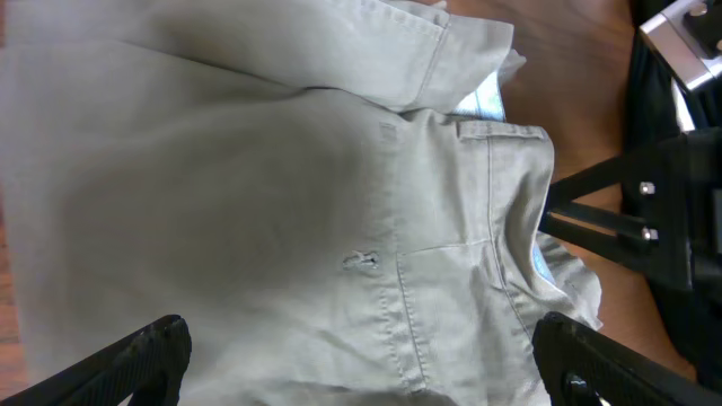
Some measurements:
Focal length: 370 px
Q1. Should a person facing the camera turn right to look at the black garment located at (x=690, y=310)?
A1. No.

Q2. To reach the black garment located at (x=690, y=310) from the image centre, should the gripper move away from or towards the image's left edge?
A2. Away from.

